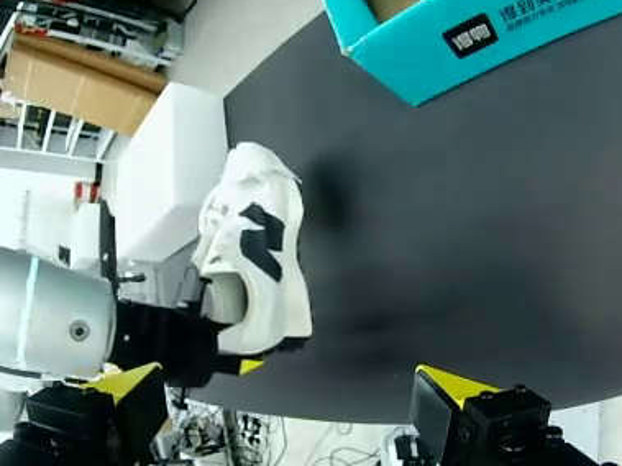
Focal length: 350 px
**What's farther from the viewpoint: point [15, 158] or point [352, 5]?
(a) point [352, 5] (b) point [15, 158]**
(b)

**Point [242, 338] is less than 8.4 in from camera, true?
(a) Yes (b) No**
(b)

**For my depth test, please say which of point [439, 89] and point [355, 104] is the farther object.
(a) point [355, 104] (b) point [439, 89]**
(a)

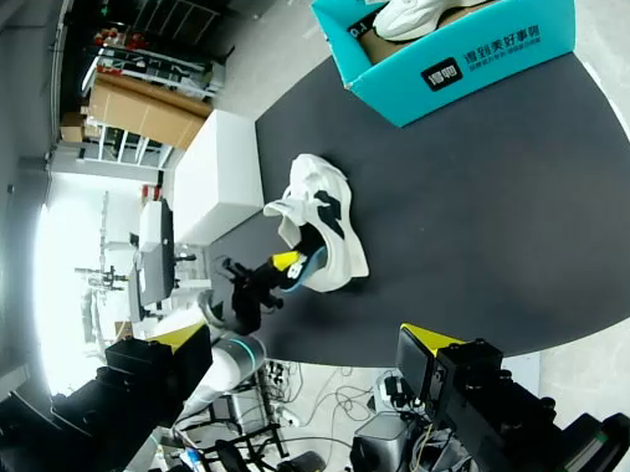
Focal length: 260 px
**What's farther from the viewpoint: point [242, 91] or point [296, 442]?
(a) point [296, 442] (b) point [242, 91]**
(b)

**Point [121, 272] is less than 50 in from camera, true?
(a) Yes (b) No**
(b)

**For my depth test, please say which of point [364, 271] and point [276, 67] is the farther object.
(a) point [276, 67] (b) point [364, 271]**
(a)

